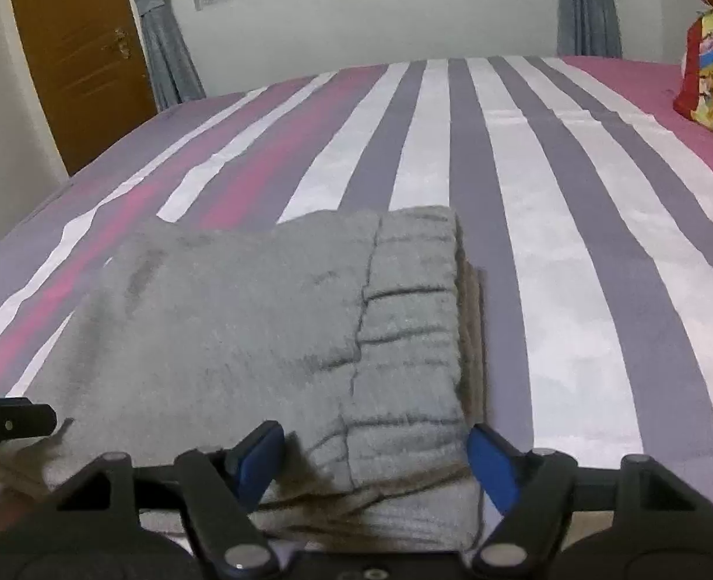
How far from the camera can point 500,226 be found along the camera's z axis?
0.32 meters

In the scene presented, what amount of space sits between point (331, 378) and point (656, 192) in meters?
0.36

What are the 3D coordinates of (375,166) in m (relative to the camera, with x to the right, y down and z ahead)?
(0.020, -0.137, 0.463)

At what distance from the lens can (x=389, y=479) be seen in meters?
0.15

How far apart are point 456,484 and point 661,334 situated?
0.517 ft

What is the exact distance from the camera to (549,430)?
18.1 cm

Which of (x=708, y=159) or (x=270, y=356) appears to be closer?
(x=270, y=356)

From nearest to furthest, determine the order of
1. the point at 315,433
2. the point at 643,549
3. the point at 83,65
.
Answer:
the point at 643,549
the point at 315,433
the point at 83,65

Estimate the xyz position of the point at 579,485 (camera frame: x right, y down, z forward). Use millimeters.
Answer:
(47, 40, 74)

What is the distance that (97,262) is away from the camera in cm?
43.1

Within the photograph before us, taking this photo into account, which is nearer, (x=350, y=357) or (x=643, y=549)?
(x=643, y=549)

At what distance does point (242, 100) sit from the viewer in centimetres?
105.2

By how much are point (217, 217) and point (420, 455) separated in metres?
0.36

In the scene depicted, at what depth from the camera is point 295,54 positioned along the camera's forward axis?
1.74 metres

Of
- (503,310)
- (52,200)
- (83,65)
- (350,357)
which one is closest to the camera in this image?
(350,357)

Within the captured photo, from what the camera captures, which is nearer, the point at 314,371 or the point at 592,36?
the point at 314,371

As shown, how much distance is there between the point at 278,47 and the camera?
5.649 ft

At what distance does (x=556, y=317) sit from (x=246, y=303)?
0.601ft

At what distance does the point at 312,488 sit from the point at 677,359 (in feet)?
0.67

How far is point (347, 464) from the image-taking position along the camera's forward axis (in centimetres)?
15.0

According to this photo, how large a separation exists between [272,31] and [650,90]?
1607 millimetres

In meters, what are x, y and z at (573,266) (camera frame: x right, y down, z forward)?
(0.149, -0.019, 0.269)

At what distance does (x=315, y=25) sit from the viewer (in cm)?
165.0
